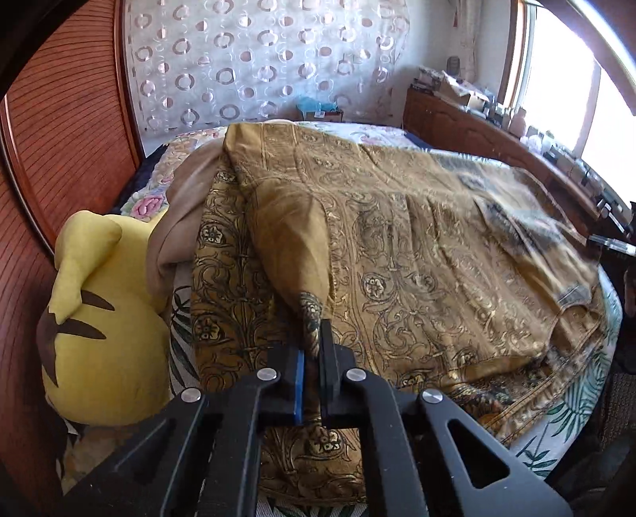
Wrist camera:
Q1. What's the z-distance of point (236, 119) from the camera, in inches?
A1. 61.5 in, roughly.

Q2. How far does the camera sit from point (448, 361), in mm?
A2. 120 mm.

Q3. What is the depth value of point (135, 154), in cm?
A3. It's about 78.3 cm away.

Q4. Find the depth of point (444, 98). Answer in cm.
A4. It's 130.5 cm away.

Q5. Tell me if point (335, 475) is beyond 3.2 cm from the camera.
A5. yes

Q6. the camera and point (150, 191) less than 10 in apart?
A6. no

